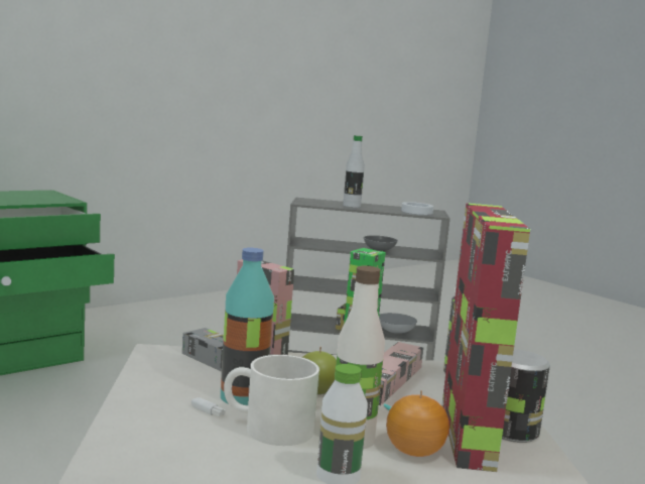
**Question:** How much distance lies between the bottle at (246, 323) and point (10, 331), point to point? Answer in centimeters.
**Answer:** 184.1 cm

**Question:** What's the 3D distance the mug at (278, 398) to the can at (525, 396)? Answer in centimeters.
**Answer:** 33.2 cm

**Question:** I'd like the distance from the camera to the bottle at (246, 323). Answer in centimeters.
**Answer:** 102.3 cm

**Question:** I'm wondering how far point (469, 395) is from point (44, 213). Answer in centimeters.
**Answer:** 222.7 cm

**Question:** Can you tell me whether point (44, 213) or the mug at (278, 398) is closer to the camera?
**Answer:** the mug at (278, 398)

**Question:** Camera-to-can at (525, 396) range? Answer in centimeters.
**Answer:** 98.9 cm

